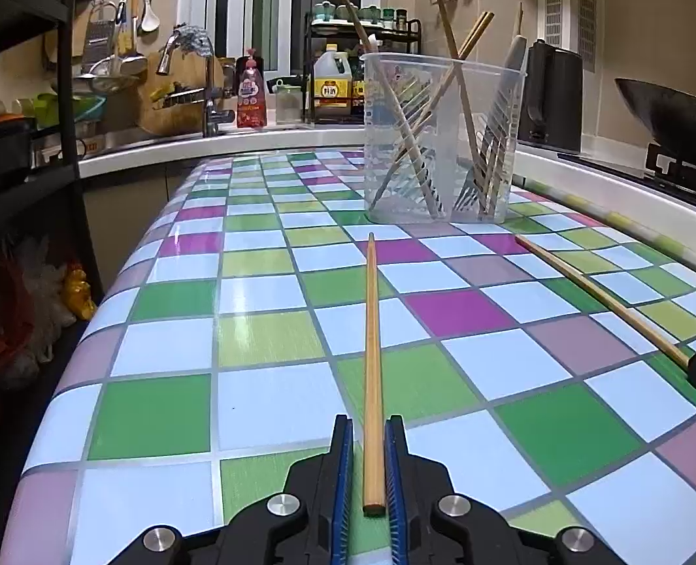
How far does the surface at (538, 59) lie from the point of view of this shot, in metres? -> 0.693 metres, roughly.
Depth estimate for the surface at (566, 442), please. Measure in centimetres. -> It's about 12.2 centimetres away.
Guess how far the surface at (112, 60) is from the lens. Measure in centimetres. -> Somewhere near 109.1 centimetres.
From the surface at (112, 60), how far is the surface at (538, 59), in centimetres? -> roughly 133.2 centimetres
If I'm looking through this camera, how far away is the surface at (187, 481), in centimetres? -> 10.9 centimetres from the camera.
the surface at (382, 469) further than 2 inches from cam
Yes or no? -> yes
